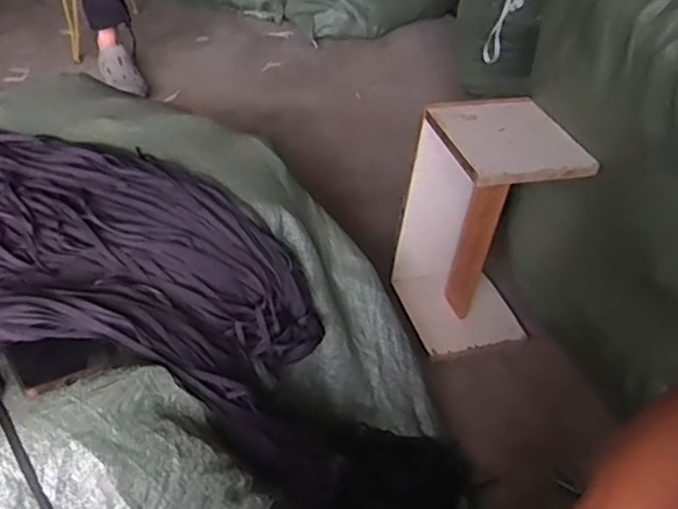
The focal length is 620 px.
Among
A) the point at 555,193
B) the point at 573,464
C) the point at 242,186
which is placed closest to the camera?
the point at 242,186

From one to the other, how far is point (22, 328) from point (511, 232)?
94.0cm

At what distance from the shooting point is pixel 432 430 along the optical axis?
100.2 cm

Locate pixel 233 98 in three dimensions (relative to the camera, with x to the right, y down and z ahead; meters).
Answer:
(-0.342, -0.509, 2.004)

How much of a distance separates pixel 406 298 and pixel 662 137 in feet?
1.956

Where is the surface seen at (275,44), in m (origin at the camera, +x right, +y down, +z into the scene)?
(-0.238, -0.794, 2.323)

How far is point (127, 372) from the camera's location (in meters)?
0.611

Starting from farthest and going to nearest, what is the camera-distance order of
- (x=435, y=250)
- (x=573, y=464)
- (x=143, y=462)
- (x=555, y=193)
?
(x=435, y=250), (x=555, y=193), (x=573, y=464), (x=143, y=462)

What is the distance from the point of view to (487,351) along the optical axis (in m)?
1.173

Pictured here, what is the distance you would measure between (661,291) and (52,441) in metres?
0.831

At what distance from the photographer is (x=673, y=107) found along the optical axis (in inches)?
31.74

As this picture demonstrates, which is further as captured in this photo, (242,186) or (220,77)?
(220,77)

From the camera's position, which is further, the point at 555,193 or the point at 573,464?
the point at 555,193

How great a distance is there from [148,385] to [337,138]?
4.499 ft

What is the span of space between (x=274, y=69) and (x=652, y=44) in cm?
147.7

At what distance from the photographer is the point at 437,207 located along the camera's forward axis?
1158 millimetres

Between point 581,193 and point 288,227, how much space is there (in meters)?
0.501

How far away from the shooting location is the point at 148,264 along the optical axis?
73.3 centimetres

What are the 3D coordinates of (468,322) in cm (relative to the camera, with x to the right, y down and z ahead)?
(26.1, 13.8, 124.7)

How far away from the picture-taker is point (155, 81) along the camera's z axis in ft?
6.448

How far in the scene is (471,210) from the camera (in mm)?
1128

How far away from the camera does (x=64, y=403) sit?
1.881 ft
